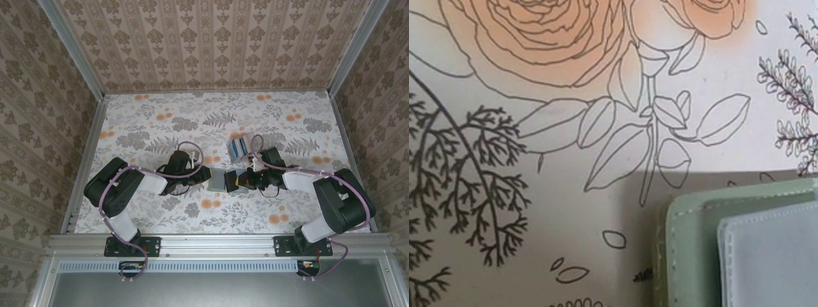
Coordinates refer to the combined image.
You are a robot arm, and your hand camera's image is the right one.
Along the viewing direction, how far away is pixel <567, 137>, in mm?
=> 92 millimeters
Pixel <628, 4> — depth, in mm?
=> 102 millimeters
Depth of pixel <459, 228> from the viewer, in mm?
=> 79 millimeters
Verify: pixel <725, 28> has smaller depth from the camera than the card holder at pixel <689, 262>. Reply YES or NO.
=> NO
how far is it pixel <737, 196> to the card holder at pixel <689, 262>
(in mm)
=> 22 millimeters
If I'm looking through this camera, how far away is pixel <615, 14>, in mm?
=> 100 millimeters
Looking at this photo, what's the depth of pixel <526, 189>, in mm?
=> 86 millimeters
